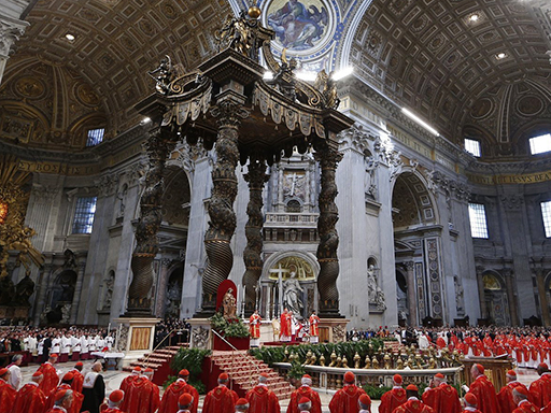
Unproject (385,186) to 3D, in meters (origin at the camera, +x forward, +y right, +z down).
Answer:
(19.70, 5.17, -0.96)

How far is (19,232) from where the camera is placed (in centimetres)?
2395

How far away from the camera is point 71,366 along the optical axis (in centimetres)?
1209

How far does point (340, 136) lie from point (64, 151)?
16.9 metres

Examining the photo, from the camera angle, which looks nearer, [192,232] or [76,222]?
[192,232]

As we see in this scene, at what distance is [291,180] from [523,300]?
1574cm

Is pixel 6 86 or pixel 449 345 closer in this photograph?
pixel 449 345

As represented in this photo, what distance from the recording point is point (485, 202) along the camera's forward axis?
25995 mm

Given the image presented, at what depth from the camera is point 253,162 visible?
36.0 feet

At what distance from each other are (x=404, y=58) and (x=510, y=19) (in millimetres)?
5359

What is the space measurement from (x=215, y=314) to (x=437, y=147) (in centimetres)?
1944

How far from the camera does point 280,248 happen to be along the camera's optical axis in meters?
17.9

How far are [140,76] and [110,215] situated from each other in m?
7.33

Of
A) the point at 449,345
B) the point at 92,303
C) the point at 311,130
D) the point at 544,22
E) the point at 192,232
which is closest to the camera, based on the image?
the point at 311,130

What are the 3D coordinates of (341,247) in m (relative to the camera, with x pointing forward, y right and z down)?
(17.50, 2.76, 1.60)

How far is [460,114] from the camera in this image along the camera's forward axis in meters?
26.1

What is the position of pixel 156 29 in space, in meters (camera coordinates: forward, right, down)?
(21.32, -5.54, -8.55)

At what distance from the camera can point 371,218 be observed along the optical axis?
1865 centimetres

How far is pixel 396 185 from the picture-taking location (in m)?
23.1

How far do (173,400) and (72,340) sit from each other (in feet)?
34.4

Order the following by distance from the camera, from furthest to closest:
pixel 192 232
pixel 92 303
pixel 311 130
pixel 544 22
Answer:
pixel 92 303 > pixel 192 232 > pixel 544 22 > pixel 311 130

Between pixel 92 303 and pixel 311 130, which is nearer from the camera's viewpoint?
pixel 311 130

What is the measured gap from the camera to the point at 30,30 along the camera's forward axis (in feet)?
70.0
